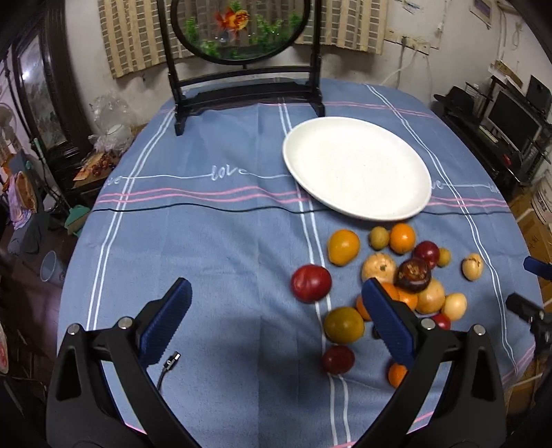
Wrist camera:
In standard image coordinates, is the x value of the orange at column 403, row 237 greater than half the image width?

yes

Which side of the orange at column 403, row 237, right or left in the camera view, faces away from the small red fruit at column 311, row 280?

right

